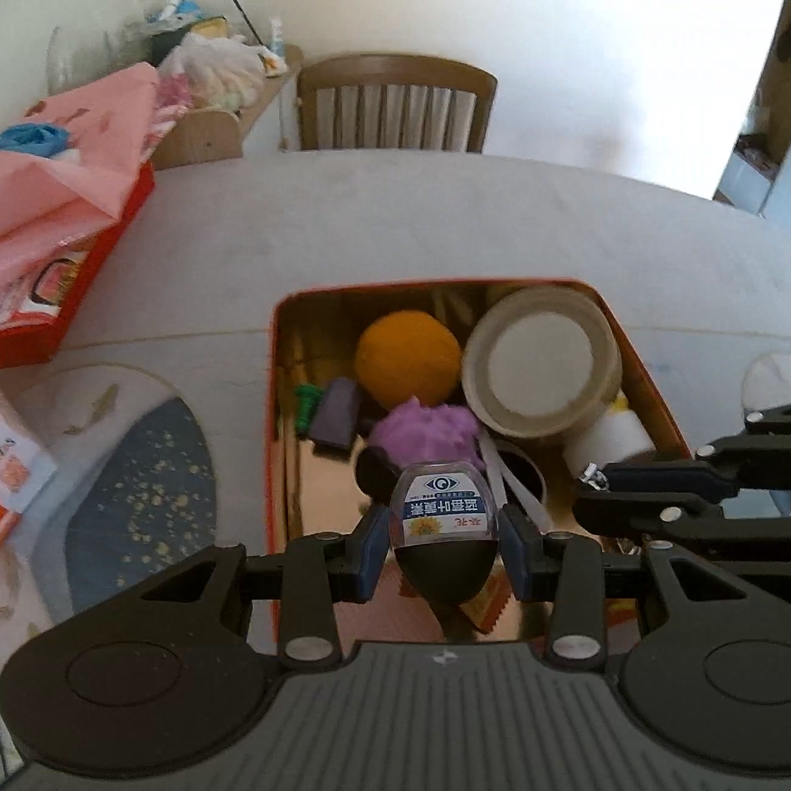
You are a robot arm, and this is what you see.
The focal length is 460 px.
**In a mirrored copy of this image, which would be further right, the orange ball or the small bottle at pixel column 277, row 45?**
the small bottle

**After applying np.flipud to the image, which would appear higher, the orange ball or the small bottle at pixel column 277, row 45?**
the orange ball

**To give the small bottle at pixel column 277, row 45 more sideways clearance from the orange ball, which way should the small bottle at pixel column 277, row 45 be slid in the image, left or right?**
left

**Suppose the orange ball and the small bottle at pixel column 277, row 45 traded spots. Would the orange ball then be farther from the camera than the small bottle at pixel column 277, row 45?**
yes

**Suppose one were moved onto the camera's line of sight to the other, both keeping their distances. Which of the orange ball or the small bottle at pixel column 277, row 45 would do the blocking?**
the orange ball

